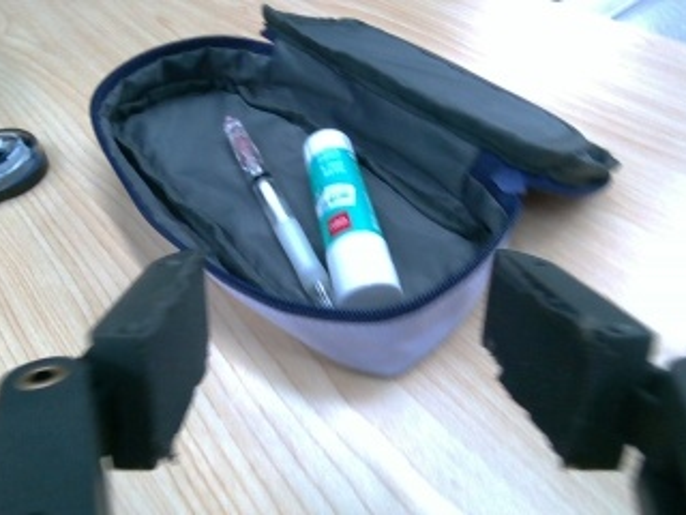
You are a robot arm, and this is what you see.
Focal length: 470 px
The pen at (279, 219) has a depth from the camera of 21.6 cm.
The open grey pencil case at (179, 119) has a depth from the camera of 26.8 cm.
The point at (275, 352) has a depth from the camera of 19.1 cm.
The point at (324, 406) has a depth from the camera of 17.7 cm.
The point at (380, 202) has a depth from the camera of 23.4 cm.
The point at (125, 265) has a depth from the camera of 21.8 cm.
